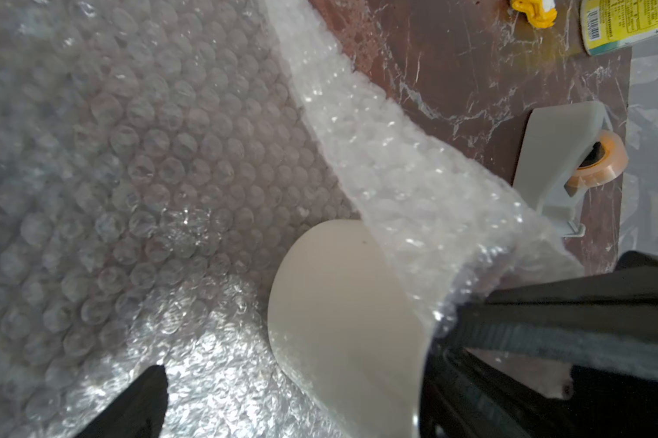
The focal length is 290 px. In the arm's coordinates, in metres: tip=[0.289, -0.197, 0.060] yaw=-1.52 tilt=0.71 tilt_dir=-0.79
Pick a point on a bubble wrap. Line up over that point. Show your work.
Bubble wrap: pixel (104, 177)
Going straight down, the gripper lands at: (233, 327)
Error right in the image ~ -0.050 m
Error up in the image ~ 0.062 m
Image right, in the arm's axes = (cos(yaw), sin(yaw)) = (cos(-1.52), sin(-1.52)) = (0.051, -0.999)
Image up, in the arm's axes = (-sin(yaw), cos(yaw)) = (0.999, 0.051)
Move = error right * image right + error up * image up = -0.050 * (0.051, -0.999) + 0.062 * (0.999, 0.051) = (0.059, 0.053) m
Goal = tip + move = (0.289, -0.197) + (0.059, 0.053) = (0.348, -0.144) m
Distance to move = sqrt(0.059**2 + 0.053**2) = 0.079 m
Lined up before moving (within 0.02 m)? 0.079 >= 0.02, so no
